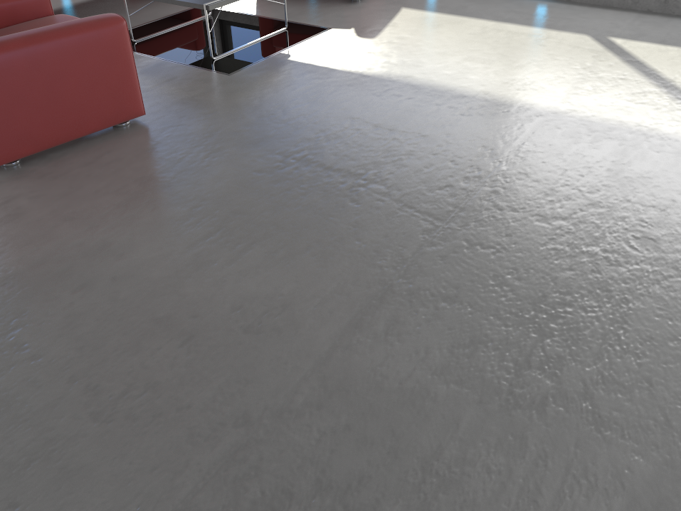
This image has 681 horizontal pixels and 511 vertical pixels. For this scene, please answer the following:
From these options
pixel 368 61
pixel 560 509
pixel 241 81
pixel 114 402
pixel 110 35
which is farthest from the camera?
pixel 368 61

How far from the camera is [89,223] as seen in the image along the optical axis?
10.3 ft

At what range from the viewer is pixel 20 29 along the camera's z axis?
13.5ft

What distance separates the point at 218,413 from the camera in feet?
7.04

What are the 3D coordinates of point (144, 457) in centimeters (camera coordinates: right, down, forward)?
(-62, 65, 200)

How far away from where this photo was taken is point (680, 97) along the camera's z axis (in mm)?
4341

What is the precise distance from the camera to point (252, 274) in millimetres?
2781

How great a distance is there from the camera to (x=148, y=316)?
2.56 metres

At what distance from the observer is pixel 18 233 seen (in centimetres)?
307

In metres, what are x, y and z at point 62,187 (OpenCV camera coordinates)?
(-1.52, -0.37, 3.44)

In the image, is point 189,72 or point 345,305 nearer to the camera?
point 345,305

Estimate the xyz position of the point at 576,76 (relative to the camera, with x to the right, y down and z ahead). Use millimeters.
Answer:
(1752, -1327, 4699)

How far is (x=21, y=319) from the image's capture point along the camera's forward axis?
2552 millimetres

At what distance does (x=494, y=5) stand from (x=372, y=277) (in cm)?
465

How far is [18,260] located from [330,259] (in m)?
1.43

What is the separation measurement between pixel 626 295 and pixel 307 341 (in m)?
1.34

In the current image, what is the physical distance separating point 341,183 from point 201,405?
1626 millimetres

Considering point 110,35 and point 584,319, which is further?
point 110,35

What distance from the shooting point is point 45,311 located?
2.59m

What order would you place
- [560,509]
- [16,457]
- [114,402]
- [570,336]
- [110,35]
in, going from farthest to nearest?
[110,35] → [570,336] → [114,402] → [16,457] → [560,509]

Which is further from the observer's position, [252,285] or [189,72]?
[189,72]

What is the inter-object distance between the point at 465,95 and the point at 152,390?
3130 mm

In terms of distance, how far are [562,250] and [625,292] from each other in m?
0.36
